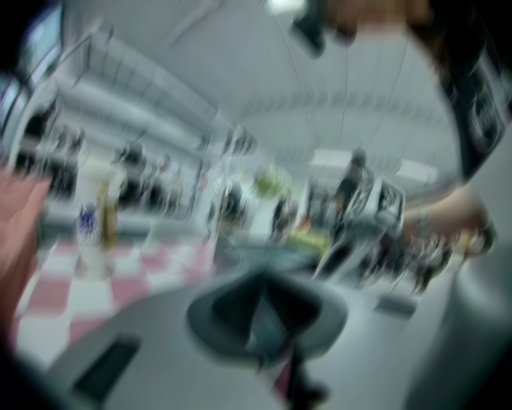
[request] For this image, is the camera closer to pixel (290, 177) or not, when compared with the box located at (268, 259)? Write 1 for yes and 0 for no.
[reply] 0
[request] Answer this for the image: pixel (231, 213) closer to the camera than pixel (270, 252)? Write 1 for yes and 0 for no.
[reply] 0
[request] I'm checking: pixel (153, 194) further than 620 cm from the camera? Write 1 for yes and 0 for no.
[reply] 0
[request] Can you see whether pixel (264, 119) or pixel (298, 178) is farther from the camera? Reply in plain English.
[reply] That's pixel (298, 178).
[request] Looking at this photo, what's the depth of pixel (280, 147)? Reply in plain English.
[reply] 355 cm from the camera.
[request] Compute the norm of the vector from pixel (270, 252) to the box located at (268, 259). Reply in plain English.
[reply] roughly 5 cm
